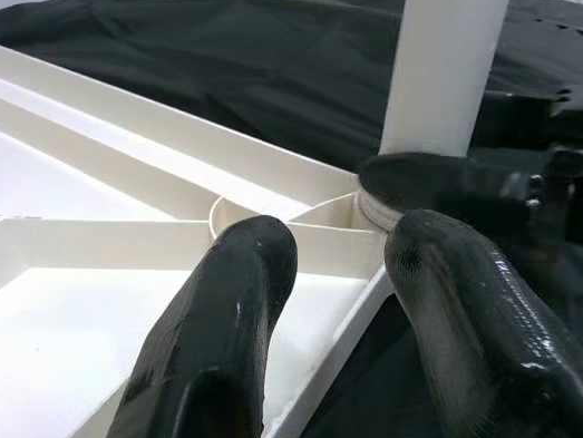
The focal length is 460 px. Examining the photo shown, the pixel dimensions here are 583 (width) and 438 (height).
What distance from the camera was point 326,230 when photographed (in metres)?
0.184

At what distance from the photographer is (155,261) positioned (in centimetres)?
19.4

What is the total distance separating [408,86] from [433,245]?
0.091 m

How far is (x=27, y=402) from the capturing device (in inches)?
5.84

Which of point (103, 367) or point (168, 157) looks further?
point (168, 157)

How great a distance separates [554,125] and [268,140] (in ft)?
0.540

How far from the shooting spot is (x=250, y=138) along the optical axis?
0.739 feet

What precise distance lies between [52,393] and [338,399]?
0.311 feet

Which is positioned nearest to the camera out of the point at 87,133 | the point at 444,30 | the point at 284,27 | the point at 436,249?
the point at 436,249

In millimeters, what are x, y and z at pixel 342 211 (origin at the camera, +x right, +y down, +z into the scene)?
(22, -3, 192)

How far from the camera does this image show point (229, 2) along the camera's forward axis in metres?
0.479

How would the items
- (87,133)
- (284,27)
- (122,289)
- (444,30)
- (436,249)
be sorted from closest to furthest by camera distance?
(436,249)
(444,30)
(122,289)
(87,133)
(284,27)

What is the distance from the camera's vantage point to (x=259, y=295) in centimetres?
7.0

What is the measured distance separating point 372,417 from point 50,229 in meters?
0.143

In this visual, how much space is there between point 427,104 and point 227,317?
11.6 cm

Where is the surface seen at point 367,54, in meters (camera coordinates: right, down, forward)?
(0.061, -0.133, 0.361)

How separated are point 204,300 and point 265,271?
0.054ft

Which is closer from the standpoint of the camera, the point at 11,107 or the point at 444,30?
the point at 444,30

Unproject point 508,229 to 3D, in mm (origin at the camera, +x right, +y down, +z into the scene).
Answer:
(71, 3, 147)

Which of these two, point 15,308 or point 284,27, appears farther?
point 284,27

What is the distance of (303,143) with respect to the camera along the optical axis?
0.920 ft

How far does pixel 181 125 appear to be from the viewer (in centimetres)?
24.0

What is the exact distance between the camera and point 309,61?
0.352 m
